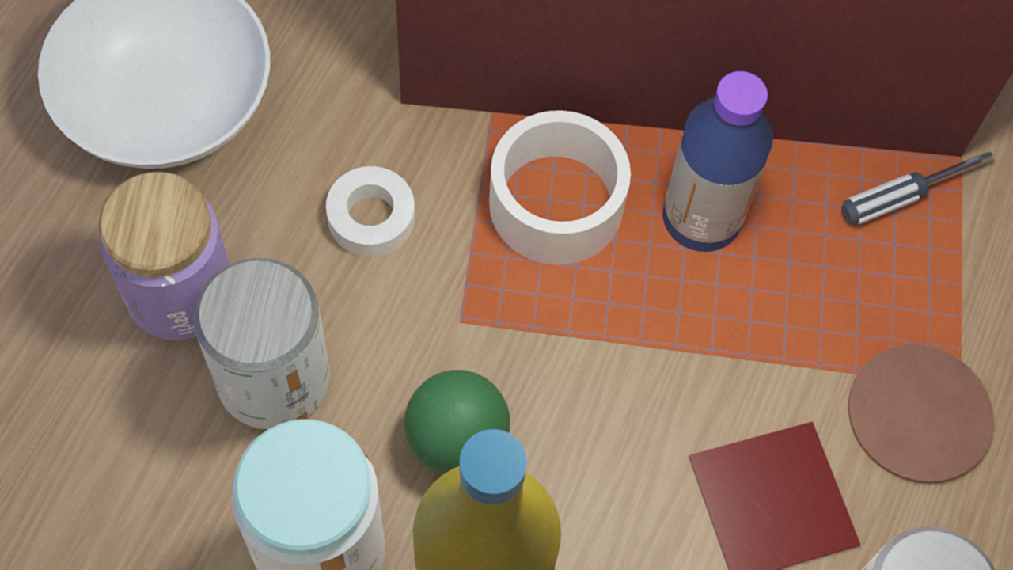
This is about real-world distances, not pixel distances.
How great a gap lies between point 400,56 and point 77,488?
354mm

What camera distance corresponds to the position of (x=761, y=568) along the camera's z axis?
99.6 centimetres

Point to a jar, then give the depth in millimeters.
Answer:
(161, 250), 953 millimeters

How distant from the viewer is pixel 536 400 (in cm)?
104.0

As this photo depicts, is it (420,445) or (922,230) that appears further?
(922,230)

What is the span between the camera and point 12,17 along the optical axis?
45.20 inches

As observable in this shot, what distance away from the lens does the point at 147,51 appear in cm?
113.5

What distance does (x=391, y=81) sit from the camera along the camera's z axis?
3.731ft

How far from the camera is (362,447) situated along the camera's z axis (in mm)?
1022

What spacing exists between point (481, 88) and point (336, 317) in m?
0.190

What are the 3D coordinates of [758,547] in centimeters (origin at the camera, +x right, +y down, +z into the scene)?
(15.9, 16.6, 100.1)

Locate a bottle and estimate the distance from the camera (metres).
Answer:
(487,512), 0.728 metres

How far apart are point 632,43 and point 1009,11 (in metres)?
0.234

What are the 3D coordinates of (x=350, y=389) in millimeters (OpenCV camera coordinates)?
(-102, 68, 1039)

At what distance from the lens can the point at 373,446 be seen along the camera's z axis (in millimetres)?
1023

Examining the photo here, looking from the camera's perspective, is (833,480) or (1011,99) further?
(1011,99)

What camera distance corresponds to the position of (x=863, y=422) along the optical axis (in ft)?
3.400

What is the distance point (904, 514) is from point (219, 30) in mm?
575

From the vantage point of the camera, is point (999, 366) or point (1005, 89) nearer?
point (999, 366)
